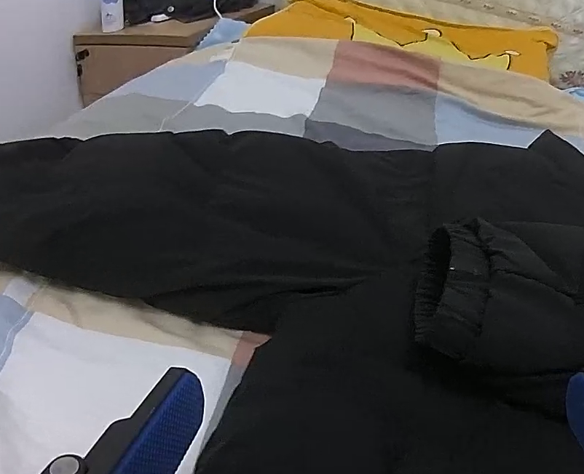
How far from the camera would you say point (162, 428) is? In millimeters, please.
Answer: 95 millimeters
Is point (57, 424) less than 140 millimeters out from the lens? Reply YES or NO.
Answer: NO
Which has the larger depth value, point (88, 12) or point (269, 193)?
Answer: Point (88, 12)
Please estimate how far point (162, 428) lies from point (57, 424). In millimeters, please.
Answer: 212 millimeters
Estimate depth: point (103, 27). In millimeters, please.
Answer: 987 millimeters
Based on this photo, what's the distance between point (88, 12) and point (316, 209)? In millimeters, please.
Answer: 1082 millimeters
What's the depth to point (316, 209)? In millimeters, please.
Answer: 352 millimeters
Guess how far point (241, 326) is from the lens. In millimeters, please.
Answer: 308 millimeters
